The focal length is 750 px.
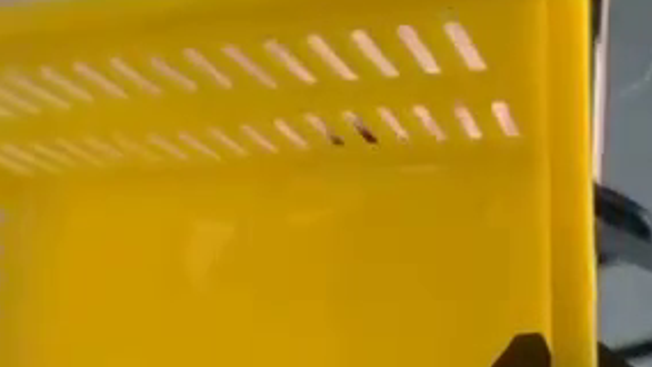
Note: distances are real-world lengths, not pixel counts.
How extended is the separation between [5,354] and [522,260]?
0.484ft

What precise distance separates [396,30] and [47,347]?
0.473 ft

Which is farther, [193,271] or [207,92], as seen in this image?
[193,271]

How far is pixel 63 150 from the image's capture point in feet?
0.68

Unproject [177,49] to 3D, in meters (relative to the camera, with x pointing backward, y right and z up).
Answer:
(-0.149, -0.026, 0.025)

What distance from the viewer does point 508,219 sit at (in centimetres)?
16.4

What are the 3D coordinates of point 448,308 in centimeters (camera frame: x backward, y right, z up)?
(-16.6, 2.8, -2.8)

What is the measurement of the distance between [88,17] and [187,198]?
70mm

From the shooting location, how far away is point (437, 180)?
174 mm

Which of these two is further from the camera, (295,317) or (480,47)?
(295,317)

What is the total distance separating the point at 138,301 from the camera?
0.681 feet

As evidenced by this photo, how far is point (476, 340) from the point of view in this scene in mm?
162

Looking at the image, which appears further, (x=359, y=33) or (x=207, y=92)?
(x=207, y=92)

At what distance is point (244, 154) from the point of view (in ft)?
0.62

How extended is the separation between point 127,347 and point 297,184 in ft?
0.21

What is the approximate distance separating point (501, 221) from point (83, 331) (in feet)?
0.39

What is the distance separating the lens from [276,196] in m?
0.19

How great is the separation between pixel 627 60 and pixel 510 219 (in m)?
1.85

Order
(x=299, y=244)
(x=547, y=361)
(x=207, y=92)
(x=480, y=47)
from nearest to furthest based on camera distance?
1. (x=547, y=361)
2. (x=480, y=47)
3. (x=207, y=92)
4. (x=299, y=244)

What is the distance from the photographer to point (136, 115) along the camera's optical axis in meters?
0.18

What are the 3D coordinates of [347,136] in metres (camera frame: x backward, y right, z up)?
(-0.171, 0.006, 0.010)

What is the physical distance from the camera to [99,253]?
0.710ft

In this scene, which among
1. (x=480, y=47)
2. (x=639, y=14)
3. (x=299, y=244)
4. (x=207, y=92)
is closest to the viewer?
(x=480, y=47)
